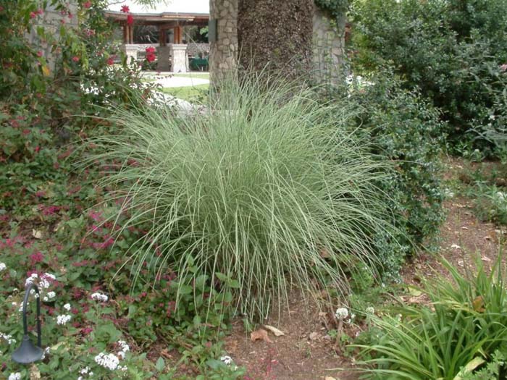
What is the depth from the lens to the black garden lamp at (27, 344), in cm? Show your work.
Edge pixels: (34, 283), (18, 363)
Real span across the view ≈ 31.9 cm
Apparent span = sqrt((34 - 18)^2 + (363 - 283)^2) = 82 px
Focal length ≈ 560 px
Depth = focal length * real span / apparent span = 560 * 31.9 / 82 = 217.9 cm
